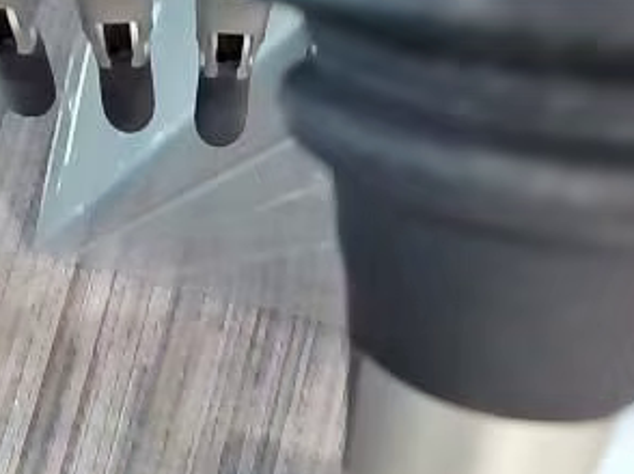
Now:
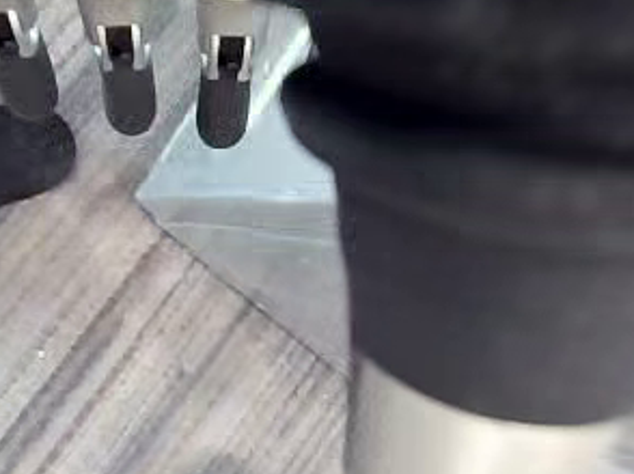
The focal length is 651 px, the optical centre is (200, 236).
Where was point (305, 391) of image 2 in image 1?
[261, 340]
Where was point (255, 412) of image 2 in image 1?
[225, 376]
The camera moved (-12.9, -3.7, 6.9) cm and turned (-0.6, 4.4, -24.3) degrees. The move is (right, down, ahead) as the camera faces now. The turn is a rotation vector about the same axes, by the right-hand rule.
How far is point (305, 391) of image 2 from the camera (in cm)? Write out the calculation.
Same point in image 1: (261, 340)
Lens distortion: small
Without the rotation = (261, 340) rotated by (0.6, -4.4, 24.3) degrees = (166, 338)
Shift in x = 166 - 305 = -139 px
Pixels from centre = 166 - 200 = -34 px
Depth = (focal length * move right - pixels from centre * move ahead) / shift = (651 * (-12.9) - (-34) * 6.9) / (-139) = (-8397.9 - (-234.6)) / (-139) = -8163.3 / (-139) = 58.7 cm
